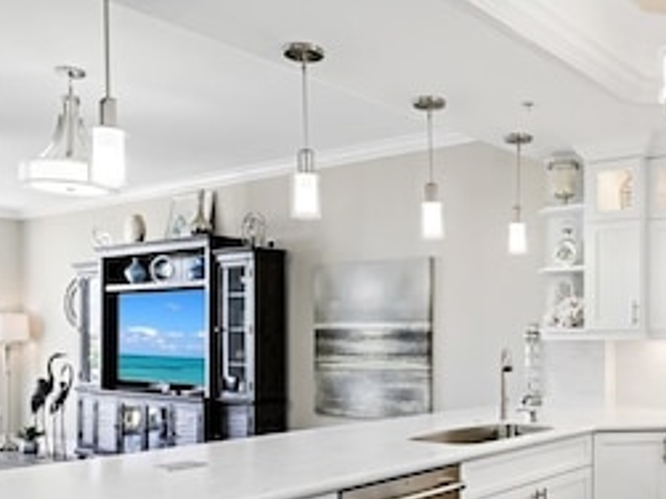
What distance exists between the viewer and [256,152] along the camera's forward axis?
260 inches

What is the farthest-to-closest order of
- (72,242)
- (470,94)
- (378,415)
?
1. (72,242)
2. (378,415)
3. (470,94)

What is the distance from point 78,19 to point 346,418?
3.26 metres

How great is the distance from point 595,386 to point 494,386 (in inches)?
33.3

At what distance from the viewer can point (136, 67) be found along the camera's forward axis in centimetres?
472

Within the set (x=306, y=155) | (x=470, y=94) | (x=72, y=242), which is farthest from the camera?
(x=72, y=242)

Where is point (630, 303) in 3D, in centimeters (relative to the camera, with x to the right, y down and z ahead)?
(166, 29, 420)

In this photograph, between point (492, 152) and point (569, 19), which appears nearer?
point (569, 19)

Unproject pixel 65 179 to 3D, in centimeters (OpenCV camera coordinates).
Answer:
(-81, -20, 283)

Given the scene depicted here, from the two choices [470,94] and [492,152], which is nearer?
[470,94]

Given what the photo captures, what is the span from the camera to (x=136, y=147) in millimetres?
6568

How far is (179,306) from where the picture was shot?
24.6 feet

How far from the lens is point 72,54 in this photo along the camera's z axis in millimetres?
4566

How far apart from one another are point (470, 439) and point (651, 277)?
1.47 metres

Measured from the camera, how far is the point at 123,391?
7765 millimetres

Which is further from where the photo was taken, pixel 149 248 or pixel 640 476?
pixel 149 248

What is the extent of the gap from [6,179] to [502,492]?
6.27 metres

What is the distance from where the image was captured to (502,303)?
16.8 feet

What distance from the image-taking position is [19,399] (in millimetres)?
9991

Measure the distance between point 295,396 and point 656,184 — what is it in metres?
3.51

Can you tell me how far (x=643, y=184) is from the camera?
4.26 m

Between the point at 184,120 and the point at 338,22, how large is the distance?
2.94 meters

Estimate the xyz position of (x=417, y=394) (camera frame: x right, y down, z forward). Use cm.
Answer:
(61, 103, 555)
